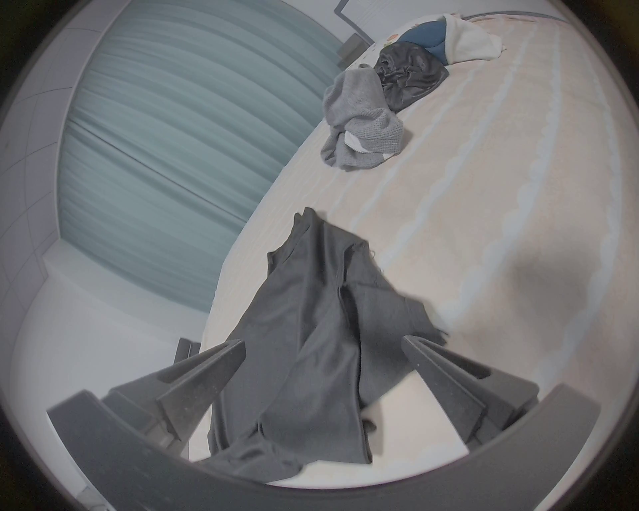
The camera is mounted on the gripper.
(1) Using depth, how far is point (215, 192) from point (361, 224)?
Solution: 148.5 centimeters.
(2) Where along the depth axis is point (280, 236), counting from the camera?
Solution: 42.1 centimeters.
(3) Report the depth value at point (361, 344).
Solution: 13.5 centimeters.
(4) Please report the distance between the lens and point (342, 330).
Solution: 15.5 centimeters.
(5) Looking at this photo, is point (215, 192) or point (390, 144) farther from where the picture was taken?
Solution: Point (215, 192).
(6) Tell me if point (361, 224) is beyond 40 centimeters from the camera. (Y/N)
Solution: N.
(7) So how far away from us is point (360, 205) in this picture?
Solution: 22.2 centimeters.
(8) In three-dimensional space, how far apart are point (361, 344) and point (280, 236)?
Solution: 33.9 centimeters.
